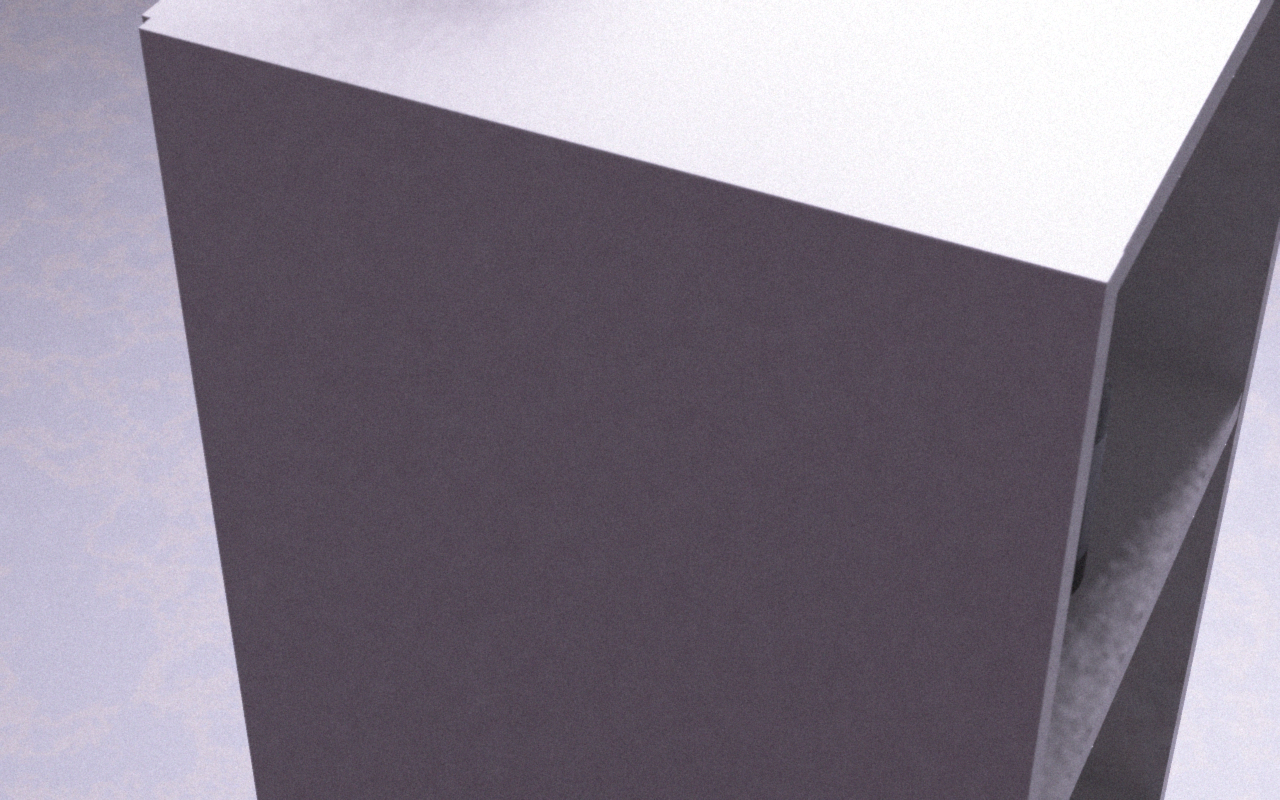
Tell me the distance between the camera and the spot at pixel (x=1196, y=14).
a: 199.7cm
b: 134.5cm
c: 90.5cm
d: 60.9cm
d
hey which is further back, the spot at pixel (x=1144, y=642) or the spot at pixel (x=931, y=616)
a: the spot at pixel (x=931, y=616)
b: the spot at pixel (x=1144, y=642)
b
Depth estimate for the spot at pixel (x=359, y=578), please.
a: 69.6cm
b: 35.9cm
a
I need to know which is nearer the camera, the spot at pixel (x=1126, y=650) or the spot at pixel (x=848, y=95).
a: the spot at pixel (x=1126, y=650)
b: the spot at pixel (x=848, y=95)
b
